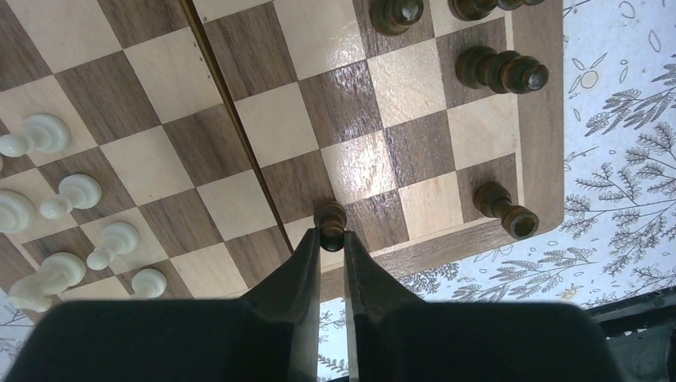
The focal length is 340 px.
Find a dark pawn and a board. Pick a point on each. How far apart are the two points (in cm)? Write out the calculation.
Dark pawn: at (331, 216), depth ≈ 15.9 cm
Board: at (271, 119), depth ≈ 14.7 cm
Difference in the image plane ≈ 4.9 cm
Depth difference = 15.9 - 14.7 = 1.2 cm
Distance = sqrt(difference in the image plane^2 + depth difference^2) = sqrt(4.9^2 + 1.2^2) = 5.0 cm
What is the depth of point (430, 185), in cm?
16.7
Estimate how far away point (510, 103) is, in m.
0.155
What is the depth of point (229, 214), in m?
0.163
